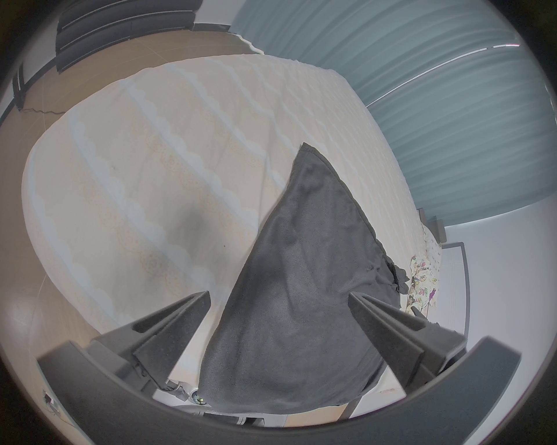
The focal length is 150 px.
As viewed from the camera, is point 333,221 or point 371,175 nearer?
point 333,221

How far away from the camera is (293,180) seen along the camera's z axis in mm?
201

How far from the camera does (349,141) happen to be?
38.8 centimetres

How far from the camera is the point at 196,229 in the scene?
0.130 m

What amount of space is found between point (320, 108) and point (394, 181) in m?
0.611

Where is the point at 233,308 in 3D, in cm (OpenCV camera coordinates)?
(-4.2, 8.3, 12.9)

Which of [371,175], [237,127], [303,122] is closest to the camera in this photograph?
[237,127]

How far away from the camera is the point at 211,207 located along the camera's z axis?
0.142 meters

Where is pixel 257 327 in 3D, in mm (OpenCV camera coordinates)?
(-21, 111, 139)

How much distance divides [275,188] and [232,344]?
18.6cm

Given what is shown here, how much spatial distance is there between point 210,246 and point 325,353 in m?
0.238

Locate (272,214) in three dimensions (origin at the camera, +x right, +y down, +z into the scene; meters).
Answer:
(-0.006, -0.009, 0.177)

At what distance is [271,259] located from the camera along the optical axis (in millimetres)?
165

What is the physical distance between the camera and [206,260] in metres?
0.130

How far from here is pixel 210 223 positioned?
139 millimetres

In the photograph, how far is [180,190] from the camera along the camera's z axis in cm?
12.6

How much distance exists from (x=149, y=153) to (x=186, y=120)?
60 mm

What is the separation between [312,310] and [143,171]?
251mm

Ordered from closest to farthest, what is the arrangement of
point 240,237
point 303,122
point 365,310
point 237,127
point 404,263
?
point 365,310
point 240,237
point 237,127
point 303,122
point 404,263

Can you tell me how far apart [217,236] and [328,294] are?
17.4 cm

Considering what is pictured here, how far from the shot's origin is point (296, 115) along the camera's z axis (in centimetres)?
26.3

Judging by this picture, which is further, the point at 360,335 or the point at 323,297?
the point at 360,335
